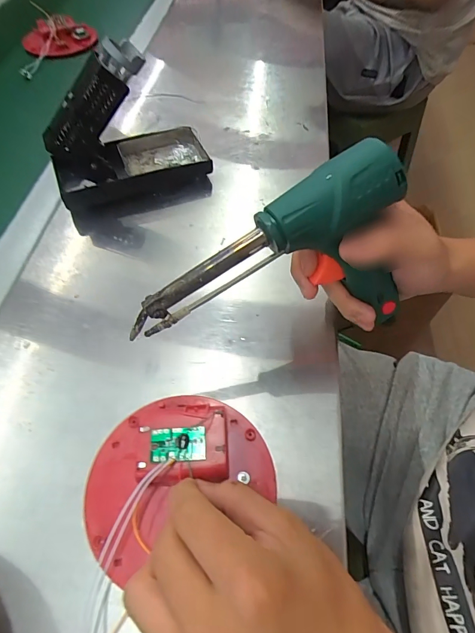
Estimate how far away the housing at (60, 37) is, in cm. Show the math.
Endpoints: (21, 43), (95, 30)
Actual size: about 13.6 cm
Size in pixels = sqrt((95 - 21)^2 + (43 - 30)^2) = 75 px
Focal length: about 370 px
Depth = focal length * actual size / size in pixels = 370 * 13.6 / 75 = 67.1 cm
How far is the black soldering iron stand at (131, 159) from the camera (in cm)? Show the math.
Endpoints: (98, 43), (187, 190)
Actual size: about 17.9 cm
Size in pixels = sqrt((187 - 98)^2 + (190 - 43)^2) = 172 px
Depth = focal length * actual size / size in pixels = 370 * 17.9 / 172 = 38.5 cm
